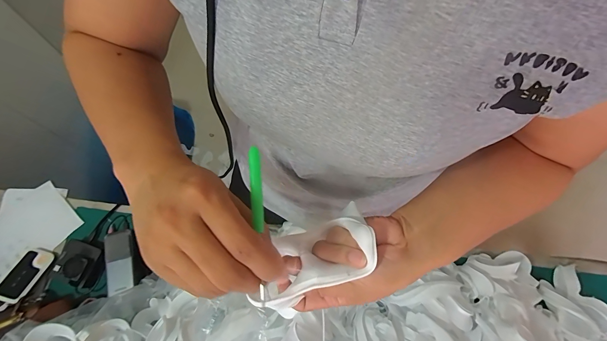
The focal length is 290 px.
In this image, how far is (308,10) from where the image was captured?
17.0cm

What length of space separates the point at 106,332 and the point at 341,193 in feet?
1.34

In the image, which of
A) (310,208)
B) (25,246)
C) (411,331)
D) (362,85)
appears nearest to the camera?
(362,85)

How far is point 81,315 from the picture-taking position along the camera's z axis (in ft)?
1.52

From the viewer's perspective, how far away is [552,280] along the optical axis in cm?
63.2

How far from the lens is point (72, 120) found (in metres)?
1.26

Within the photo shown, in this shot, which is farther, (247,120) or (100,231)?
(100,231)

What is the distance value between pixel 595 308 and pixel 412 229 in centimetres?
62.6

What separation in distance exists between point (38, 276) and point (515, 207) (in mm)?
789

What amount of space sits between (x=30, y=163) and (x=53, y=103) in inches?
10.75

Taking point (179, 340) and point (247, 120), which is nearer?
point (247, 120)

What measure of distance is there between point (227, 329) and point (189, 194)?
36.1 cm

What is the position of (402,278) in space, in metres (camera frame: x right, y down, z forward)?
(0.080, 0.088, 0.235)

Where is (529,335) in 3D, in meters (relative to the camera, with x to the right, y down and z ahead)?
(0.348, 0.254, 0.447)

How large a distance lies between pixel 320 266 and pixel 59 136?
55.52 inches

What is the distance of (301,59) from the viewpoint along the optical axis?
0.627 ft

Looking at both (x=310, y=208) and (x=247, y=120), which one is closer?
(x=247, y=120)

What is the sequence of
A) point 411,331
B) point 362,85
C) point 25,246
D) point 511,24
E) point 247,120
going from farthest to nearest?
1. point 25,246
2. point 411,331
3. point 247,120
4. point 362,85
5. point 511,24

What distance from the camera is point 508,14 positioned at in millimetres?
146

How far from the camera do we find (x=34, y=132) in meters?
1.11

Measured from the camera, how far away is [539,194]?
291 millimetres

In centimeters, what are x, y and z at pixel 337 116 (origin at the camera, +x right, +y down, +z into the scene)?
(2.4, -3.9, 21.0)

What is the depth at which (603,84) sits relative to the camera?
164 millimetres
